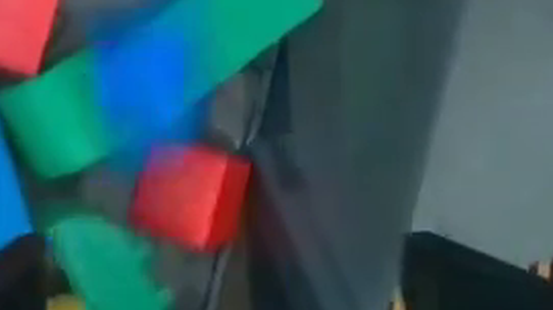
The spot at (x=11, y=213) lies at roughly 18.7 cm from the camera.
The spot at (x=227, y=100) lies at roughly 23.6 cm from the camera.
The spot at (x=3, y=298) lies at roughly 7.8 cm from the camera.
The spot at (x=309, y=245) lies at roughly 22.5 cm from the camera.
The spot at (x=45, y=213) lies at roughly 20.4 cm from the camera.
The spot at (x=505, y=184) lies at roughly 151.5 cm from the camera.
